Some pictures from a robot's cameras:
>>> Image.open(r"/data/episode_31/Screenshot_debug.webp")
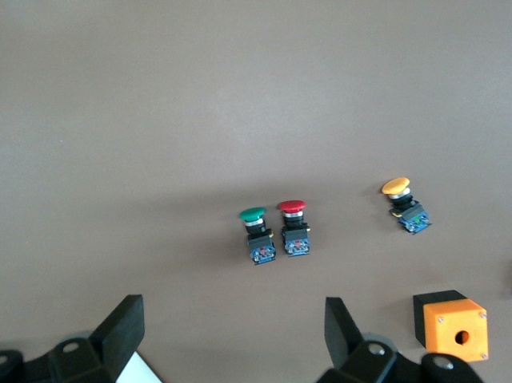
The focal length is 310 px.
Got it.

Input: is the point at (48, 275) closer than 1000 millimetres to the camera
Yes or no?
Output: Yes.
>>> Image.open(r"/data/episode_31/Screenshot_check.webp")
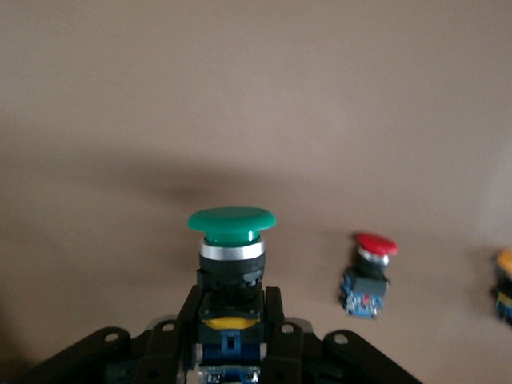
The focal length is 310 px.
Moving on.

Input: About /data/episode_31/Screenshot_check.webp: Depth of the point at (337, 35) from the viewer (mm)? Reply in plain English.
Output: The point at (337, 35) is at a depth of 281 millimetres.
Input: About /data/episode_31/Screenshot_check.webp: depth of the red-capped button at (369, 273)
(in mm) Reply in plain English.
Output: The picture puts the red-capped button at (369, 273) at a depth of 299 millimetres.
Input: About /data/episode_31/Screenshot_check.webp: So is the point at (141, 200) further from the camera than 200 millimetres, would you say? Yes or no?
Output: Yes.
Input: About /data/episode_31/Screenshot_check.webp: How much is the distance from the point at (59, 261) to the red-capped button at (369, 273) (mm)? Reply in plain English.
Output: The distance of the point at (59, 261) from the red-capped button at (369, 273) is about 303 millimetres.
